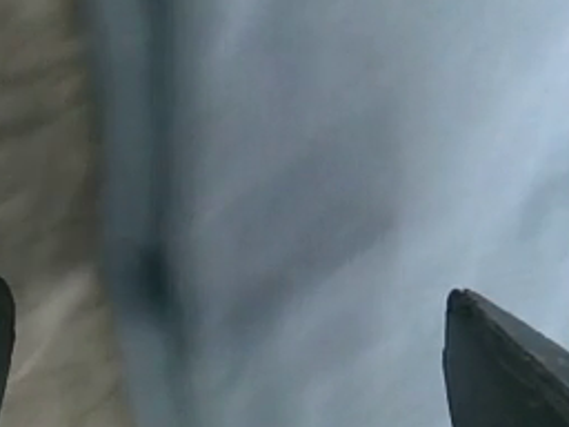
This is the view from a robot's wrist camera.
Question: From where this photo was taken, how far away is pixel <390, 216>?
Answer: 167 mm

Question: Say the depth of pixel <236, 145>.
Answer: 142 mm

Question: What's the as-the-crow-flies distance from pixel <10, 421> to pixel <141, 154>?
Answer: 61 mm

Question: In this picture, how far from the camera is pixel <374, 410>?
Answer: 180 mm

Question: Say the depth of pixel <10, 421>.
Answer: 163 mm

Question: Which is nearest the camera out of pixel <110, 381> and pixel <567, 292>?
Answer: Pixel <110, 381>

